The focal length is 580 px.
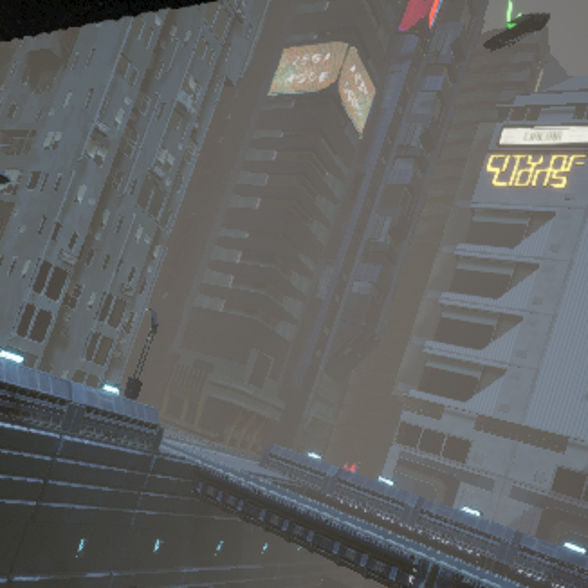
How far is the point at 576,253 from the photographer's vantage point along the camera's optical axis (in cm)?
6636

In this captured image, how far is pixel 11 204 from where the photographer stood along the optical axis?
39526 mm

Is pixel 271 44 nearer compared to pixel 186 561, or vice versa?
pixel 186 561

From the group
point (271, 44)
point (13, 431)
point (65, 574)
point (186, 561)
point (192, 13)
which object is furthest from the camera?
point (271, 44)

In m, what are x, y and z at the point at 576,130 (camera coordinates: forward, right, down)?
(70.85, 29.76, -16.85)

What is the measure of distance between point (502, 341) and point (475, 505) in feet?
58.2

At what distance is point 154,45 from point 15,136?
39.9 ft

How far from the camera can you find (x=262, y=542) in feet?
124

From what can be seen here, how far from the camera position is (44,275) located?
3621cm

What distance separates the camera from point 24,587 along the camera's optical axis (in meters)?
20.8

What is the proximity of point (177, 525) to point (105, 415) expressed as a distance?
28.5 feet

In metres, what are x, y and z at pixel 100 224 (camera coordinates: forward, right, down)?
(41.66, -14.29, -4.94)

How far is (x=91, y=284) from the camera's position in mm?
41181

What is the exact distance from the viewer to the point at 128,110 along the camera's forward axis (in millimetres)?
40690

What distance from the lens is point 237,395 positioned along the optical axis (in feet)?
186

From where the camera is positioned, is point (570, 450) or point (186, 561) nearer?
point (186, 561)

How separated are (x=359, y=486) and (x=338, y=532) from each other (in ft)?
51.3

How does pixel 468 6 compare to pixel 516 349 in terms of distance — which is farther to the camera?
pixel 468 6

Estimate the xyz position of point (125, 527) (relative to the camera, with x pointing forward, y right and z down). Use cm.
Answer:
(2580, -814, 1131)

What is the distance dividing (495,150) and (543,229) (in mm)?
12008

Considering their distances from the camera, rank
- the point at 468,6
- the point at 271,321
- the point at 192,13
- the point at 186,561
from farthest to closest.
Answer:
the point at 468,6 > the point at 271,321 > the point at 192,13 > the point at 186,561

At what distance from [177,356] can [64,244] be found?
27762 mm

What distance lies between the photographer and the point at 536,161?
72079mm
